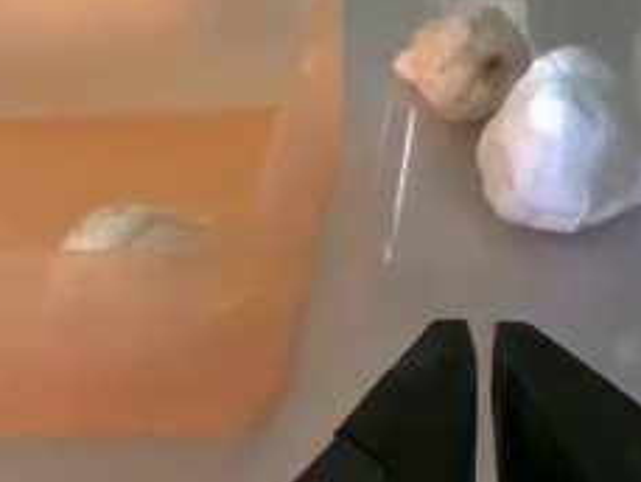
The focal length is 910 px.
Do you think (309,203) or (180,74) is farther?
(180,74)

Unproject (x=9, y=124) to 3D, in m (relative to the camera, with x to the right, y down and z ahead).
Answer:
(-0.126, -0.048, 0.383)

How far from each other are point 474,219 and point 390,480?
0.742ft

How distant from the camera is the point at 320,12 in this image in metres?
0.30

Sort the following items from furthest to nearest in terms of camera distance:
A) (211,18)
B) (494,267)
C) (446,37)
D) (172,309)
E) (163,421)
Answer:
(211,18), (446,37), (494,267), (163,421), (172,309)

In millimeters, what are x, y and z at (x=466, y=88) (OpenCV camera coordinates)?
(51, -53, 313)

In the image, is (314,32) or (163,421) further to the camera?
(314,32)

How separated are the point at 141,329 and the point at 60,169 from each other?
15.8cm

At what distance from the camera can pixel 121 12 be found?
35.3 cm

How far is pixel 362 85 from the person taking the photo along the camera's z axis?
1.209 ft

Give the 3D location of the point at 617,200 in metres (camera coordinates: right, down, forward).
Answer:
(0.087, -0.012, 0.260)

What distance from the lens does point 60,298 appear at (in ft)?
0.66

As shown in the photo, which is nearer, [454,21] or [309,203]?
[309,203]

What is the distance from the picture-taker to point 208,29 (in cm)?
35.0

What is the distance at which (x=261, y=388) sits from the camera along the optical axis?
23.4cm

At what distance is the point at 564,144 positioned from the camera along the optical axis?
245 mm

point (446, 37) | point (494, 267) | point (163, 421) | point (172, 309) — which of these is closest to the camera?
point (172, 309)

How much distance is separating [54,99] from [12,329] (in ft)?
0.62

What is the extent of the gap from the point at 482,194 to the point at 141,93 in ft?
0.50

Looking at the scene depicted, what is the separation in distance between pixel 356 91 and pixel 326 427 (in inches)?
6.90

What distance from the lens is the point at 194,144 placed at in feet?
1.14

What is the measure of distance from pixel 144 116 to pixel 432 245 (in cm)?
14.9

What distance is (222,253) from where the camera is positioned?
0.20 meters
